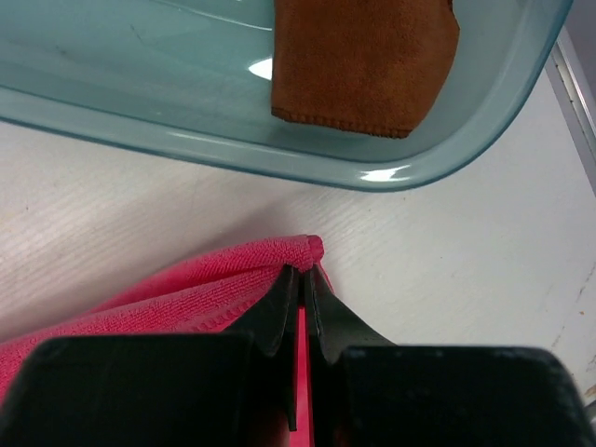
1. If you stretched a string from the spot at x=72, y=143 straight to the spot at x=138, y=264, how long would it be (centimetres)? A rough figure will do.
Approx. 8 centimetres
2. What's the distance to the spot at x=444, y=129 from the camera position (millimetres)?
Approx. 183 millimetres
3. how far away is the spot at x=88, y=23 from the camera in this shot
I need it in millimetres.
Approx. 206 millimetres
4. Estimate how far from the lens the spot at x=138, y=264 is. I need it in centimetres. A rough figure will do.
Approx. 24 centimetres
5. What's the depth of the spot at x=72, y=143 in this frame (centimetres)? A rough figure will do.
Approx. 22 centimetres
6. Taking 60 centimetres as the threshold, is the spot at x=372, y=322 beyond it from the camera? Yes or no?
No
